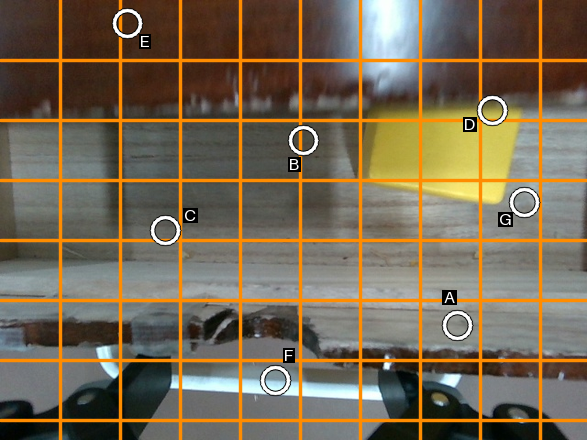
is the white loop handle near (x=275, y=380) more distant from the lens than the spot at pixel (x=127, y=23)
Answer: yes
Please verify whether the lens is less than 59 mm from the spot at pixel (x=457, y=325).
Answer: no
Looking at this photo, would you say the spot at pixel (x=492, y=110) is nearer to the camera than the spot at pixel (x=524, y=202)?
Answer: yes
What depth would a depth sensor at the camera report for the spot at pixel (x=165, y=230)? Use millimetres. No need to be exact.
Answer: 185
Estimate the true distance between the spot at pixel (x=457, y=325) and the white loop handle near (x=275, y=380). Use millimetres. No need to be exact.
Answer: 108
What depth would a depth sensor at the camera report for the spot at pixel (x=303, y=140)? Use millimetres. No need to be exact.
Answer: 175
